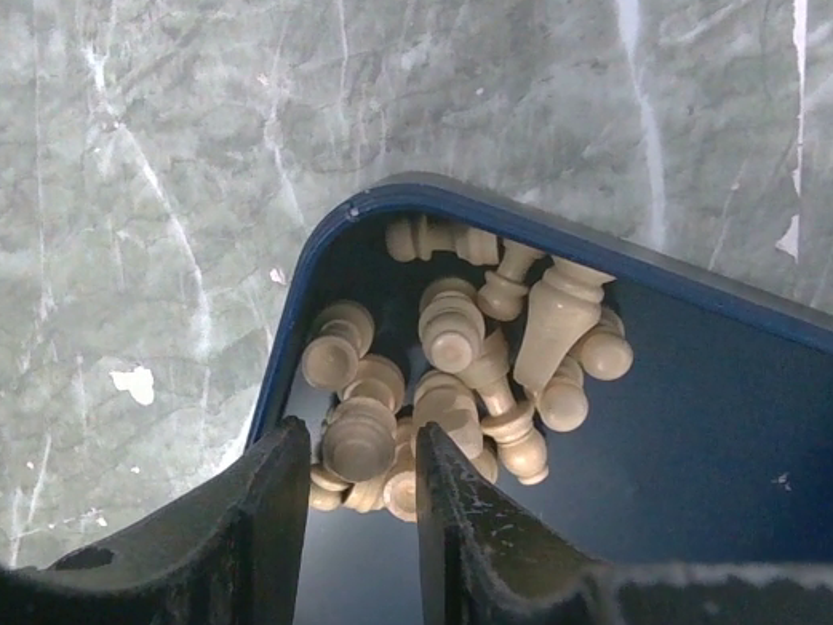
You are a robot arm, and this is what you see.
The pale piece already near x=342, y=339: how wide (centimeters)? 1.2
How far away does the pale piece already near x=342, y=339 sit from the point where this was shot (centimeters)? 15.8
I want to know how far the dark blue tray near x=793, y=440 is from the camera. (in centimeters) 18.6
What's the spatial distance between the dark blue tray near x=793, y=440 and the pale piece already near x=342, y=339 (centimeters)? 12.7
